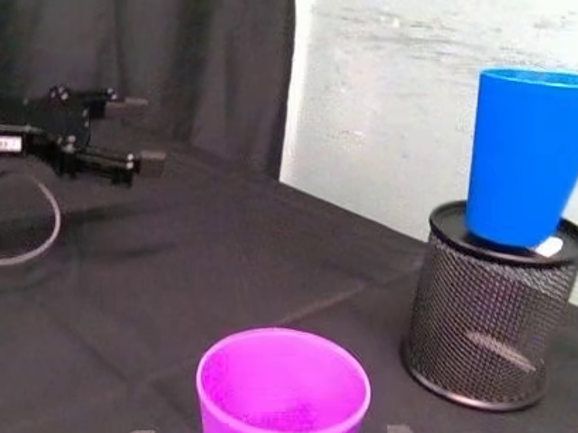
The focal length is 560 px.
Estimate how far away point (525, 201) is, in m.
0.274
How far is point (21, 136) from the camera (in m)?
0.388
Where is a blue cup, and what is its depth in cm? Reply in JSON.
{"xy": [541, 119], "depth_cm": 25.2}
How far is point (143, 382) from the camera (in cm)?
32.7
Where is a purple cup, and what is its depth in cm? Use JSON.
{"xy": [283, 395], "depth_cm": 24.6}
